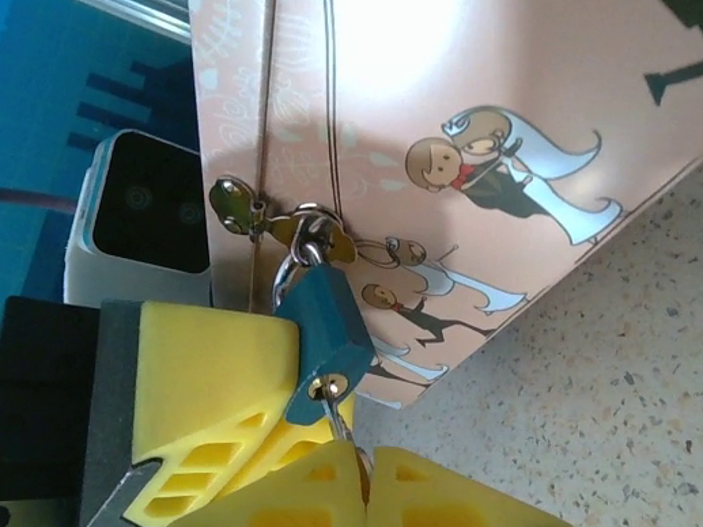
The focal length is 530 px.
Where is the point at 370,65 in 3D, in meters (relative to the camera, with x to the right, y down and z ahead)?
(0.003, -0.033, 0.089)

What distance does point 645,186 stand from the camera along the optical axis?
8.9 cm

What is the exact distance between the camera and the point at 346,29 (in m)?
0.085

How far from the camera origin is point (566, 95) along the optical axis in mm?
82

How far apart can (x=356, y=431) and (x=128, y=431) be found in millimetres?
275

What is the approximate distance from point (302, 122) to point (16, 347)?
0.102 meters

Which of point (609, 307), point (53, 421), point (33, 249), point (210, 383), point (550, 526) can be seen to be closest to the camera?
point (550, 526)

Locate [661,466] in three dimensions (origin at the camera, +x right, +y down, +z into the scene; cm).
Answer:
(9.5, 6.2, 15.8)

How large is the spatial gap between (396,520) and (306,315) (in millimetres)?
50

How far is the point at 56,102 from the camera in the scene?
68.5 centimetres

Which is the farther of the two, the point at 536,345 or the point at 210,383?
the point at 536,345

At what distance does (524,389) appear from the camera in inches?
8.79

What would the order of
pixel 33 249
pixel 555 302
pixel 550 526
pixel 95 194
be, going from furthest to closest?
pixel 33 249 → pixel 555 302 → pixel 95 194 → pixel 550 526

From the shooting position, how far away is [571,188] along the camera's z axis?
0.309 ft

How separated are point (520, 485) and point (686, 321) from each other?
0.302ft

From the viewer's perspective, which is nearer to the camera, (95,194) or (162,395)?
(162,395)

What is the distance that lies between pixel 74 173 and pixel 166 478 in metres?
0.674

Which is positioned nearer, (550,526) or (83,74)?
(550,526)

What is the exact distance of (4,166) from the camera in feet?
2.144

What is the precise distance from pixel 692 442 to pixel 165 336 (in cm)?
14.9

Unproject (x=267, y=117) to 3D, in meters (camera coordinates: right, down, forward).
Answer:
(-0.016, -0.028, 0.103)

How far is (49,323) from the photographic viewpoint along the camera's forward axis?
0.487 feet

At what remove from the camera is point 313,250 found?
122 millimetres
